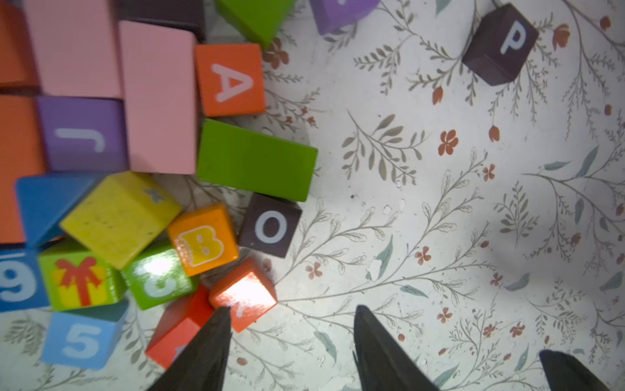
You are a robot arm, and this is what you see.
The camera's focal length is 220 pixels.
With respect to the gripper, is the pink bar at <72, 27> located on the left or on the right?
left
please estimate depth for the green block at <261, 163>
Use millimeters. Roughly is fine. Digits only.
118
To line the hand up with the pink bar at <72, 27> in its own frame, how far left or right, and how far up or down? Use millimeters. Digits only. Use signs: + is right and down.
[-94, -105]
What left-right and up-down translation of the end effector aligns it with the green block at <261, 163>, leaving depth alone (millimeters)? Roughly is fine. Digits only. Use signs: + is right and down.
[-19, -48]
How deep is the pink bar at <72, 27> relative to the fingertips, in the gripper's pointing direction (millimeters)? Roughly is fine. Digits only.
48
